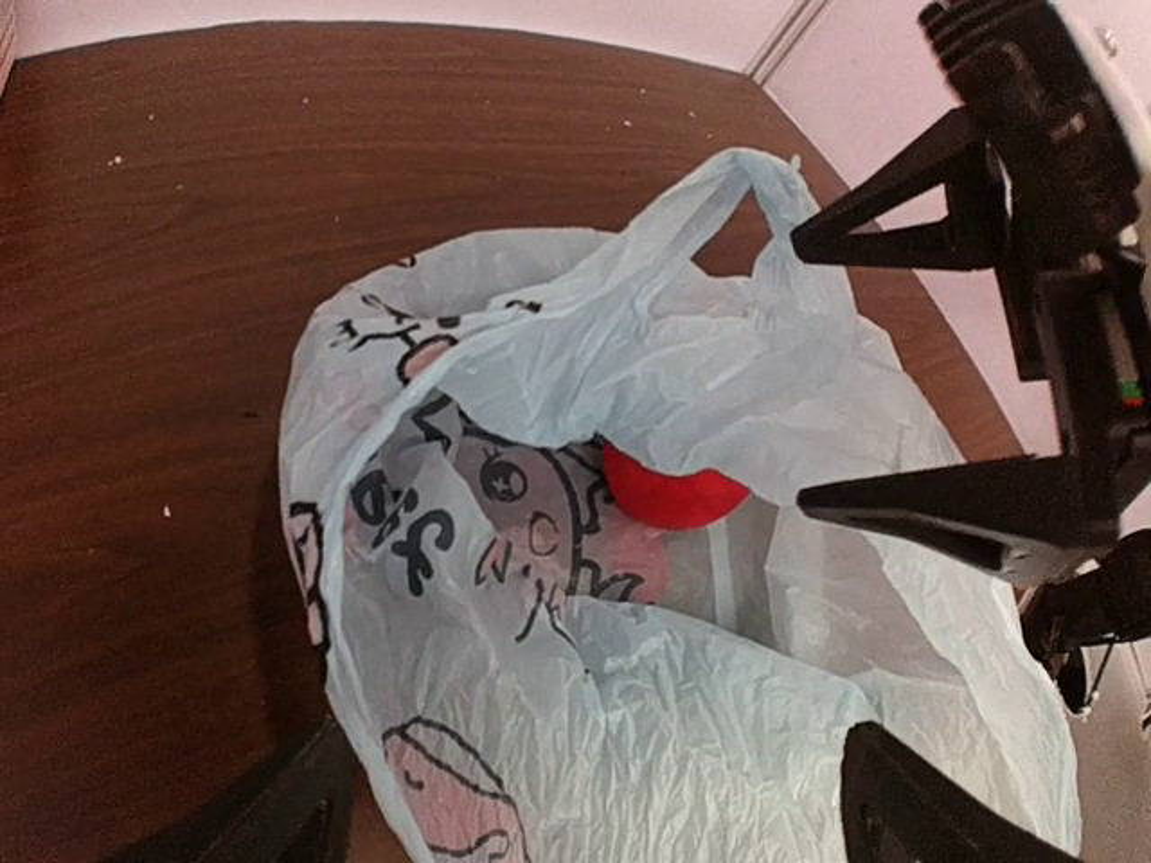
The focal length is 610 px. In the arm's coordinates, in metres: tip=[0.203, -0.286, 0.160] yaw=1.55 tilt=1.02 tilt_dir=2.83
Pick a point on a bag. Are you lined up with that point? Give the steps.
Bag: at (536, 714)
Spot straight below the gripper: (474, 760)
Gap right in the picture: about 0.020 m
Gap up in the picture: about 0.016 m
Picture right, in the arm's axes = (cos(yaw), sin(yaw)) = (cos(1.55), sin(1.55)) = (0.021, 1.000)
Picture up, in the arm's axes = (-sin(yaw), cos(yaw)) = (-1.000, 0.021)
Move = gap right * picture right + gap up * picture up = 0.020 * (0.021, 1.000) + 0.016 * (-1.000, 0.021) = (-0.016, 0.020) m
New position = tip + move = (0.203, -0.286) + (-0.016, 0.020) = (0.187, -0.266) m
Distance to move = sqrt((-0.016)^2 + 0.020^2) = 0.026 m
Lined up (within 0.02 m)? 0.026 >= 0.02, so no
